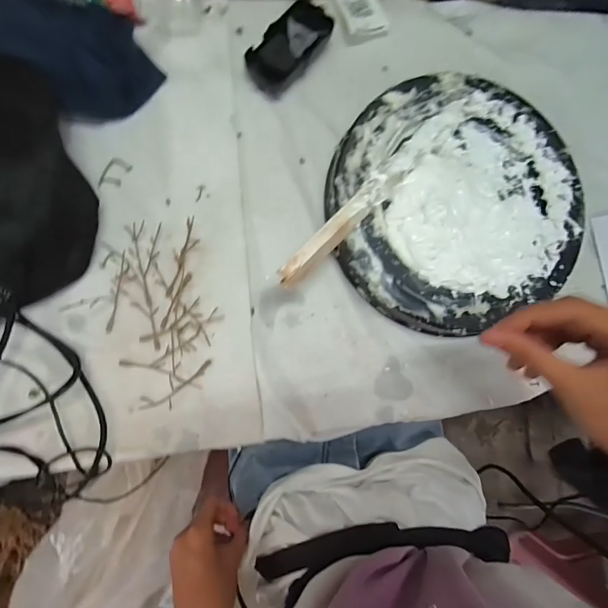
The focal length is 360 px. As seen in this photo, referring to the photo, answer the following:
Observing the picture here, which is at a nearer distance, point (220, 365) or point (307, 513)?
point (220, 365)

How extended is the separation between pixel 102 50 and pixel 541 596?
2.101ft

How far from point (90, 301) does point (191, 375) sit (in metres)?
0.117

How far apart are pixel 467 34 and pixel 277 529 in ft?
2.133

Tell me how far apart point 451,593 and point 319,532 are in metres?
0.161

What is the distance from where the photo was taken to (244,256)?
0.377 metres

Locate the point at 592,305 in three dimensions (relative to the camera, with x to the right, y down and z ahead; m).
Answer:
(0.181, 0.001, 0.224)

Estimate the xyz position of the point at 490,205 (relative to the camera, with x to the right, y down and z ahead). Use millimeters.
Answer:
(195, -104, 374)

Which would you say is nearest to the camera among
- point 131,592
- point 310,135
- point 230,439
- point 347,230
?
point 347,230

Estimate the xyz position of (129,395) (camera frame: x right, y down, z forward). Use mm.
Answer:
(-173, 91, 355)

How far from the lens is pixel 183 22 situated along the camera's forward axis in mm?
392

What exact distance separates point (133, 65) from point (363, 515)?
1.777 feet

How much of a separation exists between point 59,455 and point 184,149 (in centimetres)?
32.9

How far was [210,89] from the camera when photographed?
0.388 m

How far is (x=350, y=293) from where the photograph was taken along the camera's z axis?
386 mm

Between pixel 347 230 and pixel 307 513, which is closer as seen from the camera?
pixel 347 230

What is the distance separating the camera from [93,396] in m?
0.354

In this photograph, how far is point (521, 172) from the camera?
40.2cm

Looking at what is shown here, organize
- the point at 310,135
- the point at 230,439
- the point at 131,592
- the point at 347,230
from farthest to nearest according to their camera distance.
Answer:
1. the point at 131,592
2. the point at 310,135
3. the point at 230,439
4. the point at 347,230

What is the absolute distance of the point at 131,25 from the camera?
374mm

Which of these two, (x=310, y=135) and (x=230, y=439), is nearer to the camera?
(x=230, y=439)

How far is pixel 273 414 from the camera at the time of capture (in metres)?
0.363

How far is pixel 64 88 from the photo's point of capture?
333 mm
